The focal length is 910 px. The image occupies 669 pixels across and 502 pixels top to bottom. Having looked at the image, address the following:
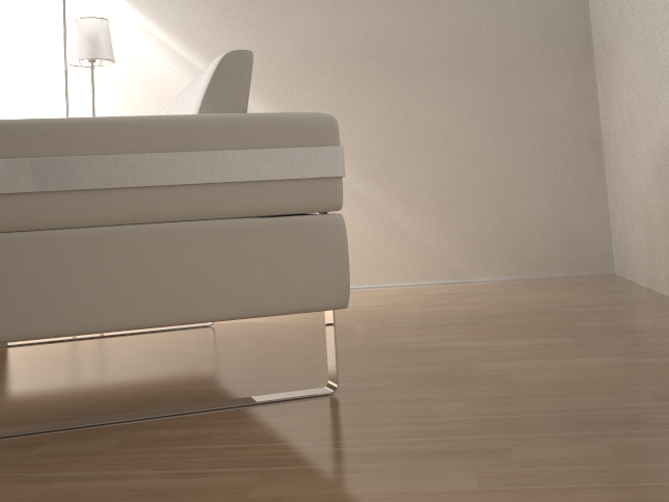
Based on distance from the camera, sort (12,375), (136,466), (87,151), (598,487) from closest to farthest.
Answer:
(598,487) < (136,466) < (87,151) < (12,375)

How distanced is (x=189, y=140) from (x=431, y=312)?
1.76m

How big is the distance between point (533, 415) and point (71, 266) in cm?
86

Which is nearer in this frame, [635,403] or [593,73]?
[635,403]

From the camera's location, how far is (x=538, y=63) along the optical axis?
4.34 metres

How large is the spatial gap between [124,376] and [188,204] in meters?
0.79

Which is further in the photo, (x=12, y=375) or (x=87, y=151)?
(x=12, y=375)

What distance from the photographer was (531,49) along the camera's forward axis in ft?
14.3

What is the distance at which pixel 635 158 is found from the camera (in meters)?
3.62

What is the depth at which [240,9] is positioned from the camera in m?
4.51

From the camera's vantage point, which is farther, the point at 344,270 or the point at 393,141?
the point at 393,141

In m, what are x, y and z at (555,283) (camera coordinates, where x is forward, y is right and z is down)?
(4.10, 0.98, 0.14)

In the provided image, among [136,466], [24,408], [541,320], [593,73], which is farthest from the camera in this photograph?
[593,73]

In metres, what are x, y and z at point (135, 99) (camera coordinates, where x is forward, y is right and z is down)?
(4.60, -1.02, -0.77)

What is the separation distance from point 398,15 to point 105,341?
2244 mm

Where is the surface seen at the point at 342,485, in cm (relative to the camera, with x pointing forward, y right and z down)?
(132, 1, 32)

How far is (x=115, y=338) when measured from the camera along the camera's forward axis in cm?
315

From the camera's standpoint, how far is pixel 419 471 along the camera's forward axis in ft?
4.47

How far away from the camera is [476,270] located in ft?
14.5

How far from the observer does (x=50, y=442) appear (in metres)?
1.70

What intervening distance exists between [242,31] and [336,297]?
3.00m

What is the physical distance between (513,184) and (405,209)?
1.76 ft

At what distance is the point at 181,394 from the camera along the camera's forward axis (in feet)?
6.79
